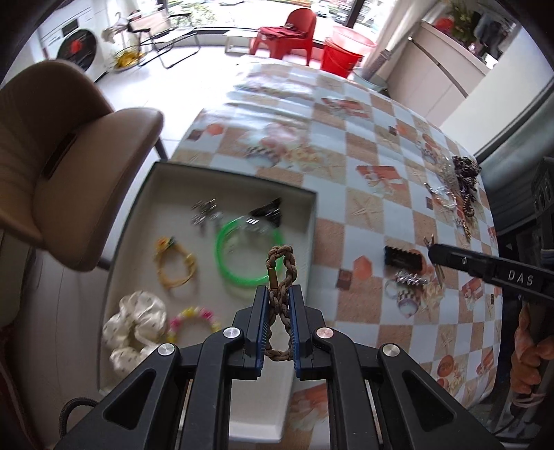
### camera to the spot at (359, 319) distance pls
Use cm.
24.4

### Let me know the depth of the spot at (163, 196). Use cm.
24.7

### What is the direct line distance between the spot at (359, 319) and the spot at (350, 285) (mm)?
47

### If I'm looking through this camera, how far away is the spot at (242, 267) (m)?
0.237

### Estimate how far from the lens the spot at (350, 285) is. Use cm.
25.8

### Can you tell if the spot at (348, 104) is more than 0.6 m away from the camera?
No.

